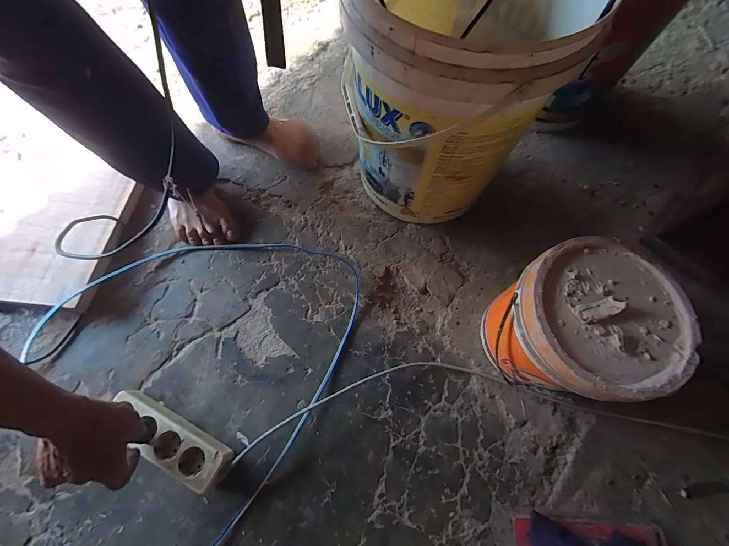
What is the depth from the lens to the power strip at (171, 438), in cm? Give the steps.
Edge pixels: (113, 399), (226, 474)
Actual size across the view ~ 20.3 cm
Size in the image = sqrt((226 - 113)**2 + (474 - 399)**2) = 136 px
Focal length ~ 310 px
Distance = focal length * actual size / size in the image = 310 * 20.3 / 136 = 46.3 cm
